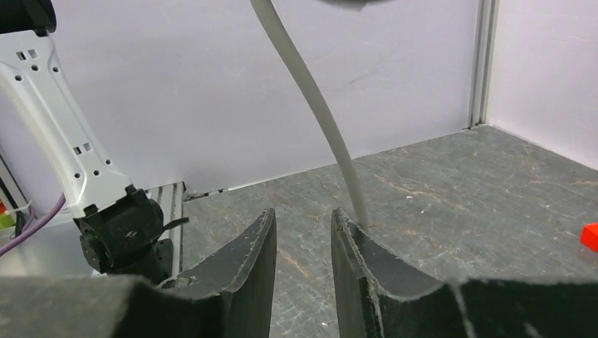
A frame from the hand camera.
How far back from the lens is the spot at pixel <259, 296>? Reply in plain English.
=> It's roughly 89 mm from the lens.
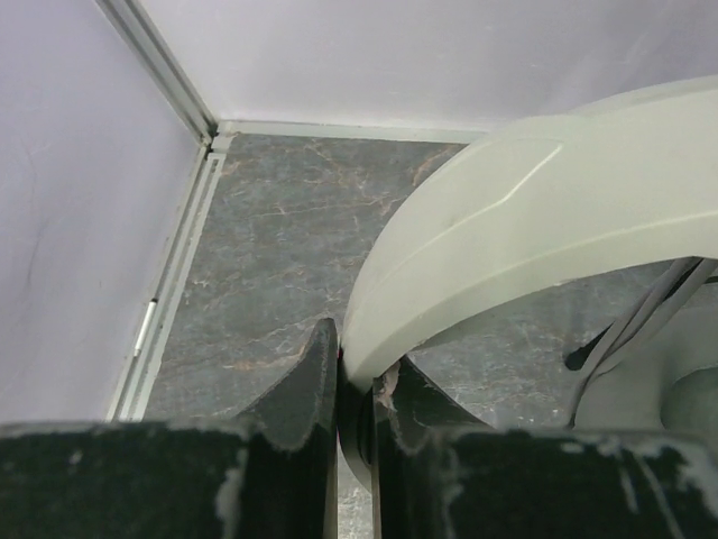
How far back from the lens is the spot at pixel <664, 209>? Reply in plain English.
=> It's roughly 66 mm from the lens.
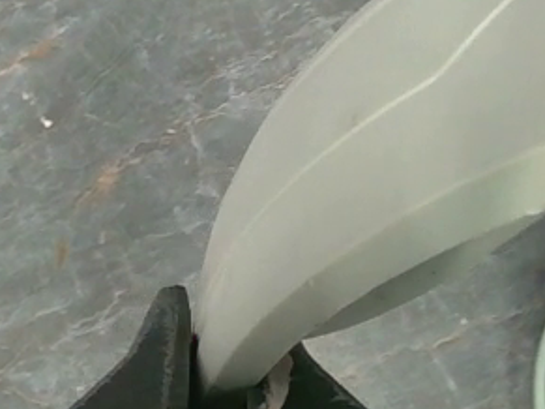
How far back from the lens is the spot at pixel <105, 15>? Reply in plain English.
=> It's roughly 517 mm from the lens.
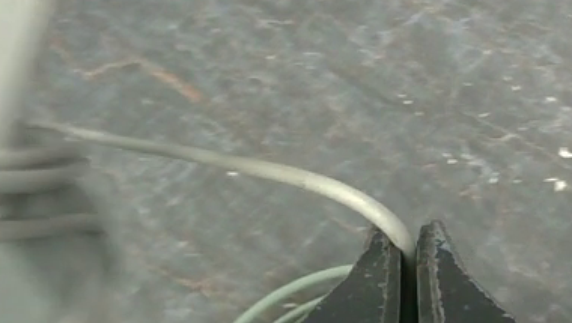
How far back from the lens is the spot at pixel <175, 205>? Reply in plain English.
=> It's roughly 469 mm from the lens.
